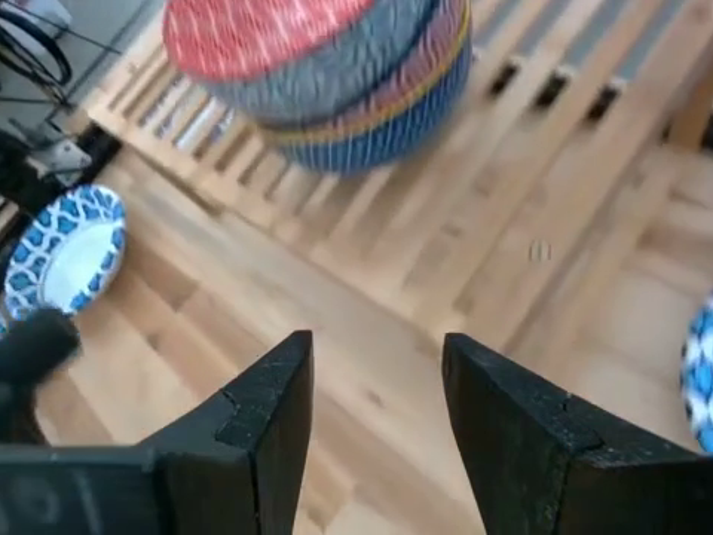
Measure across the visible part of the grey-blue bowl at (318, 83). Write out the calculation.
True size ≈ 8.0 cm
Edge pixels: (234, 106), (422, 31)
Size in pixels = √((422 − 234)² + (106 − 31)²) = 202 px
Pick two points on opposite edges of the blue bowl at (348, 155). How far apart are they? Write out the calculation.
True size ≈ 8.9 cm
Edge pixels: (304, 166), (467, 73)
Size in pixels = √((467 − 304)² + (166 − 73)²) = 188 px
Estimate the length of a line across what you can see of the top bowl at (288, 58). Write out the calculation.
True size ≈ 8.9 cm
Edge pixels: (176, 62), (400, 62)
Size in pixels = 400 − 176 = 224 px
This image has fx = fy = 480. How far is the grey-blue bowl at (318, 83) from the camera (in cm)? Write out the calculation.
Depth = focal length × true size ÷ size in pixels = 480 × 8.0 ÷ 202 = 19.0 cm
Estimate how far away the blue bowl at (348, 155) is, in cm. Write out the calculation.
Depth = focal length × true size ÷ size in pixels = 480 × 8.9 ÷ 188 = 22.7 cm
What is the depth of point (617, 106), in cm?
22.8
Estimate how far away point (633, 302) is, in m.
0.346
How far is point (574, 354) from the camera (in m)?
0.347
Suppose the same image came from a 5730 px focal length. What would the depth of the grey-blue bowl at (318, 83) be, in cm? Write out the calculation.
Depth = focal length × true size ÷ size in pixels = 5730 × 8.0 ÷ 202 = 226.9 cm
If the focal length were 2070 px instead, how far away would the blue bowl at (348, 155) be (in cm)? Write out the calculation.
Depth = focal length × true size ÷ size in pixels = 2070 × 8.9 ÷ 188 = 98.0 cm
